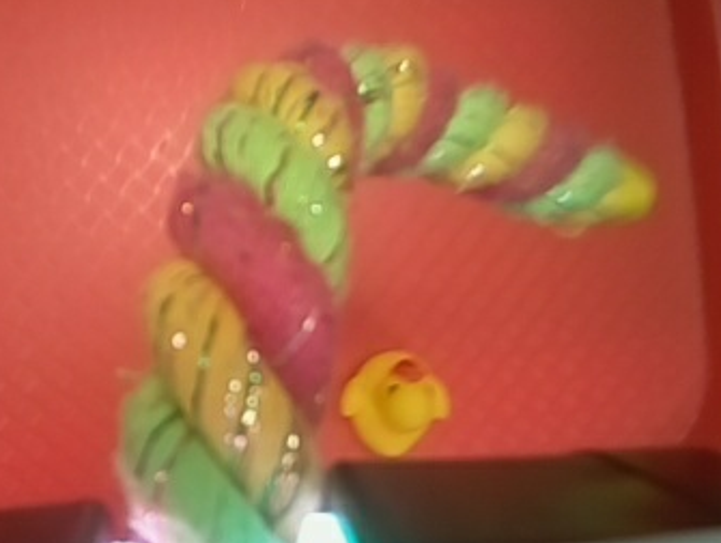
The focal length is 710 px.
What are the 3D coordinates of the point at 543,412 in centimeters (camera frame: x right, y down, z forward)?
(6.4, 4.9, 25.9)

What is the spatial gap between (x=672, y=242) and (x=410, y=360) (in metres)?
0.11

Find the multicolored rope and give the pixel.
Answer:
(250, 343)

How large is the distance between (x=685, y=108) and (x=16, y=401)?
0.26 meters

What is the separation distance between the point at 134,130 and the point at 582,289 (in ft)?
0.54

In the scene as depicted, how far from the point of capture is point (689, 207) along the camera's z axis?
0.27 metres

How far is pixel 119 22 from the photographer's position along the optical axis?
8.83 inches

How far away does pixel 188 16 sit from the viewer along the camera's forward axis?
230 mm

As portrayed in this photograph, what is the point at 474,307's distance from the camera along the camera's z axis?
25.3 centimetres

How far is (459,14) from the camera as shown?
0.25 meters

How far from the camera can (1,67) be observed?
8.44 inches

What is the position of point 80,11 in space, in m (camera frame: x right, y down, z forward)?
(-0.089, -0.085, 0.221)

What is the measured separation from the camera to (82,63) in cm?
22.1

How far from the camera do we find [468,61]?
0.25m

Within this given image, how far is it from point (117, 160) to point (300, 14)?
0.08 m
